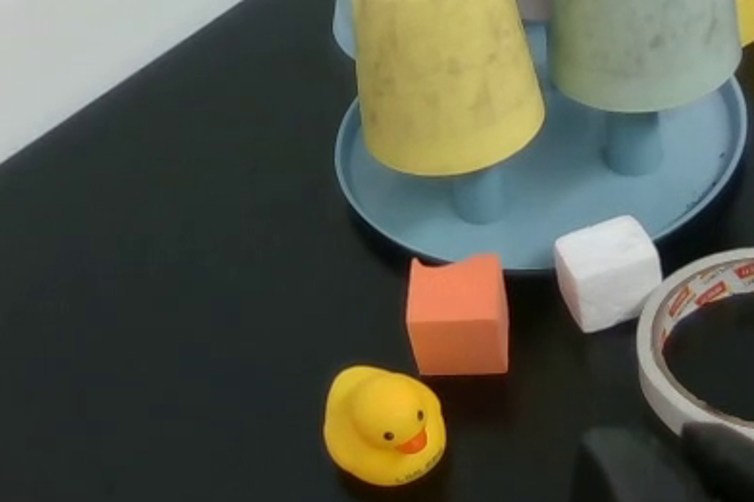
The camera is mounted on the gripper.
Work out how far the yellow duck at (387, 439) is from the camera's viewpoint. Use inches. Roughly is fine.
Looks like 18 inches.

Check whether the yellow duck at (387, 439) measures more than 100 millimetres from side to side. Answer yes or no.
no

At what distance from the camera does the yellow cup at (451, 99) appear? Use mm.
Depth: 488 millimetres.

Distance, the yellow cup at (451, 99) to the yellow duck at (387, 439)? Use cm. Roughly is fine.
About 14 centimetres apart.

